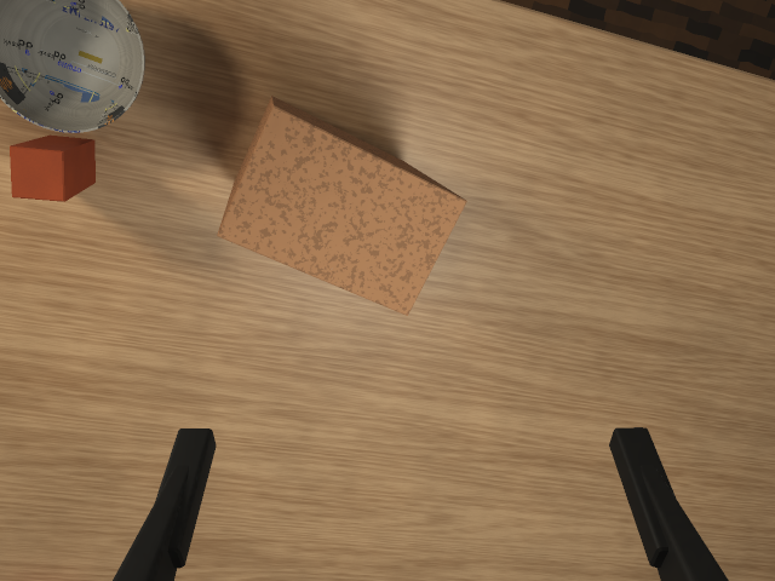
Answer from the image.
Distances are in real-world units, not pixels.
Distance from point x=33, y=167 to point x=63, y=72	9.2cm
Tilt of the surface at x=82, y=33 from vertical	90°
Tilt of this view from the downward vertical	21°
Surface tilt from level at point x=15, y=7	63°
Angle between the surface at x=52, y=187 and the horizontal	0°
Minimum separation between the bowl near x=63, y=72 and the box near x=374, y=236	7.7cm
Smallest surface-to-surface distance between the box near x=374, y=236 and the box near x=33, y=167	9.8cm
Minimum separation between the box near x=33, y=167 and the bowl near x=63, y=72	0.8cm
